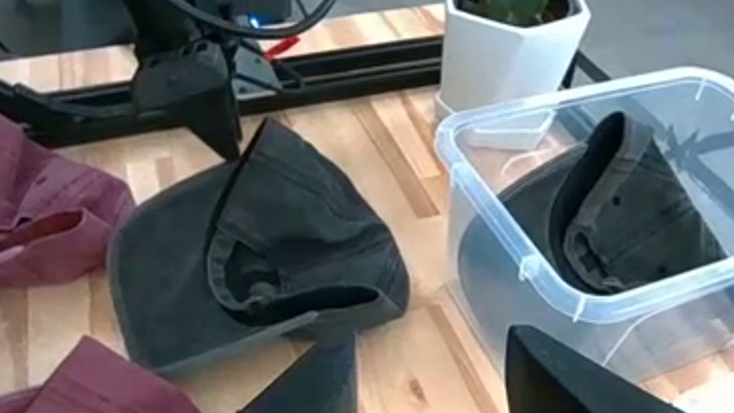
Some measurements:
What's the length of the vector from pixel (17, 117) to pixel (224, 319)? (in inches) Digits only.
12.2
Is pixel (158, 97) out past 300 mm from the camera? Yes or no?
Yes.
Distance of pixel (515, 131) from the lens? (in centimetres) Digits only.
46.5
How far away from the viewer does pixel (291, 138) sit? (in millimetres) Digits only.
525
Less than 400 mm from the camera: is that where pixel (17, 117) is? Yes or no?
No.
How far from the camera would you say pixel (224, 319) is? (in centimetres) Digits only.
48.0
